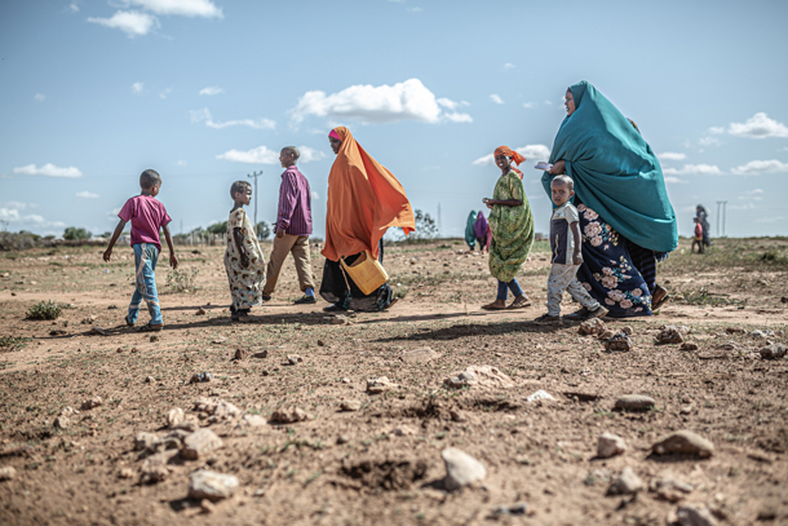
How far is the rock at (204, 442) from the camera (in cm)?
260.9
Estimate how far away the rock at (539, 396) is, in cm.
314.8
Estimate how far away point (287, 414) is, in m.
2.95
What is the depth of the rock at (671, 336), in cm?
450.8
